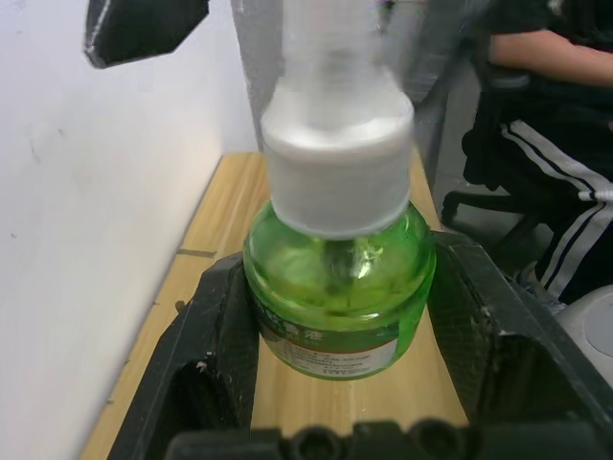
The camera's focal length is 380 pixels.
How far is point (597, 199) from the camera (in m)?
0.698
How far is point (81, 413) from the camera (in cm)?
27.6
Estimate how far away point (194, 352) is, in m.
0.063
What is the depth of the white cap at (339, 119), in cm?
6.3
